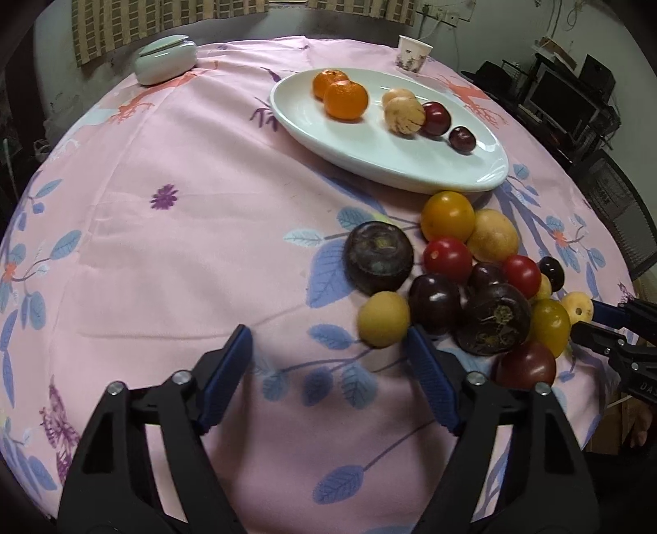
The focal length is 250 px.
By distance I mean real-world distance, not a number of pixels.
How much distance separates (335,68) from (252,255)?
28.4 cm

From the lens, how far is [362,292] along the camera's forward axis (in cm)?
13.9

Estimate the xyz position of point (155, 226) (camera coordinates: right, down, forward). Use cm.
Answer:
(-12.2, -2.4, 14.7)

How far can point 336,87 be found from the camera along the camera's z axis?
205 millimetres

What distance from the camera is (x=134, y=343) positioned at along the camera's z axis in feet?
0.346

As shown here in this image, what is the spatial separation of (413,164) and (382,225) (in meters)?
0.102

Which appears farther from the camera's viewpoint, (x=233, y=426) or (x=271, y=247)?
(x=271, y=247)

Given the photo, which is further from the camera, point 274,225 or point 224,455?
point 274,225

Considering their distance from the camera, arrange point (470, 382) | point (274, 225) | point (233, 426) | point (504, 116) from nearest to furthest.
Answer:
point (470, 382) → point (233, 426) → point (274, 225) → point (504, 116)

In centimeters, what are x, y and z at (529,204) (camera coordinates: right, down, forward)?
(23.4, -6.5, 22.0)

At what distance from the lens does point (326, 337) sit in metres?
0.124

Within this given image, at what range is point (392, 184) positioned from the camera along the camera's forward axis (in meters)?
0.167

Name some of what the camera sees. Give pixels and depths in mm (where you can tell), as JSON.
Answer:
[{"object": "white oval plate", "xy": [312, 127]}, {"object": "pale green lidded jar", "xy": [166, 60]}, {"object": "paper cup", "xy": [413, 52], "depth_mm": 356}, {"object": "small yellow fruit", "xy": [383, 319], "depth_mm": 113}]

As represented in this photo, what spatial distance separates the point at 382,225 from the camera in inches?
5.65

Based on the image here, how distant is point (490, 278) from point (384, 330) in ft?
0.250

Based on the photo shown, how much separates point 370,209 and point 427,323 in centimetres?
8.4

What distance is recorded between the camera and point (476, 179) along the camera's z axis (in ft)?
0.678

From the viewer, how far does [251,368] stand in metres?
0.112
